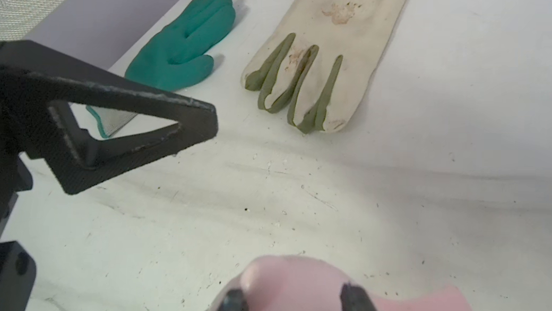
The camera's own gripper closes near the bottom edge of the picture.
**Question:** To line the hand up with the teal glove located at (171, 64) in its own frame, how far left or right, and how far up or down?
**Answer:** 15.4 cm left / 7.1 cm down

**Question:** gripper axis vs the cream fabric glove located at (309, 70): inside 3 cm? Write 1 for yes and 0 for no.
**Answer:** 0

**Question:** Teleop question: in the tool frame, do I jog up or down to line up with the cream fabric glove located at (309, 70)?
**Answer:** down

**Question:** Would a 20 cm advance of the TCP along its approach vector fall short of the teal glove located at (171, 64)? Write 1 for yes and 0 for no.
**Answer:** 1

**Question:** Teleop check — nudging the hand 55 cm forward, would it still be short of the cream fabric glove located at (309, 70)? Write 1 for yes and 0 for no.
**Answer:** 0

